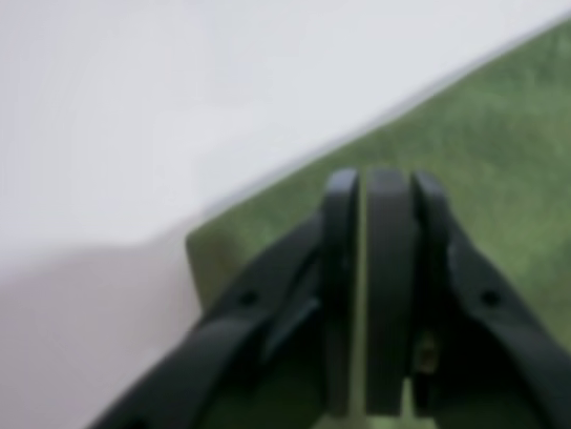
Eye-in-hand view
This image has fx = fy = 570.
(1) Distance of the point at (420, 347) from camera < 4 centimetres? Answer yes or no.
Solution: No.
(2) The point at (494, 218) vs the point at (161, 76), which is nearer the lens?
Solution: The point at (494, 218).
(3) what is distance of the point at (191, 138) to the camera
In cm, please.
Solution: Approx. 18.0 centimetres.
